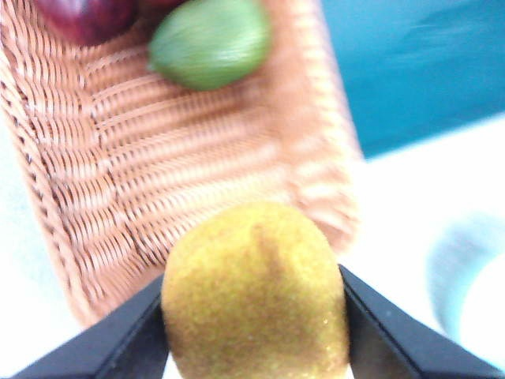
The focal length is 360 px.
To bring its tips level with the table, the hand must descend 17.0 centimeters.
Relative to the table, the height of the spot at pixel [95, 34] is 4.1 centimeters.
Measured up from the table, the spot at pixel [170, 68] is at 4.9 centimeters.
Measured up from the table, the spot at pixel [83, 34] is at 4.5 centimeters.
